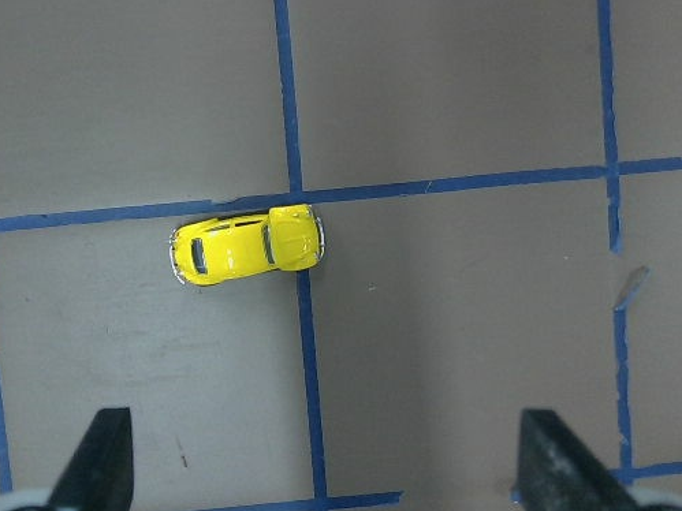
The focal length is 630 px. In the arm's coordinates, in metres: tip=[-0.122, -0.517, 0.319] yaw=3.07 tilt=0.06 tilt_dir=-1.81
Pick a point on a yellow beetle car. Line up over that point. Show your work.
Yellow beetle car: pixel (215, 252)
Going straight down, the gripper lands at: (285, 259)
Gap right in the image: about -0.049 m
Gap up in the image: about 0.008 m
Image right, in the arm's axes = (cos(yaw), sin(yaw)) = (cos(3.07), sin(3.07)) = (-0.997, 0.072)
Image up, in the arm's axes = (-sin(yaw), cos(yaw)) = (-0.072, -0.997)
Move = gap right * image right + gap up * image up = -0.049 * (-0.997, 0.072) + 0.008 * (-0.072, -0.997) = (0.048, -0.012) m
New position = tip + move = (-0.122, -0.517) + (0.048, -0.012) = (-0.074, -0.529) m
Length of the move = sqrt(0.048^2 + (-0.012)^2) = 0.049 m
Lined up before moving (within 0.02 m)? 0.049 >= 0.02, so no
